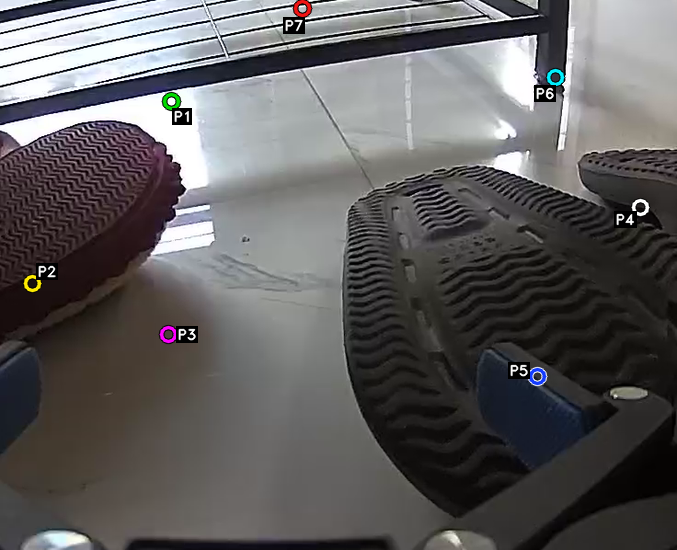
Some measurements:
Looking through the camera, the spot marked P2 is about 12 inches away.
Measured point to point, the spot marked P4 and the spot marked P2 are 12 inches apart.
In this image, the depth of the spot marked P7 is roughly 29 inches.
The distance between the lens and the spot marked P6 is 21 inches.
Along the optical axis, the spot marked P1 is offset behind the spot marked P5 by 17 inches.
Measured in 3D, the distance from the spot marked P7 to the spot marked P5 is 28 inches.
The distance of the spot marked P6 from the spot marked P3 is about 15 inches.
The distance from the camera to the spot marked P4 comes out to 14 inches.
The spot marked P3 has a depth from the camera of 13 inches.
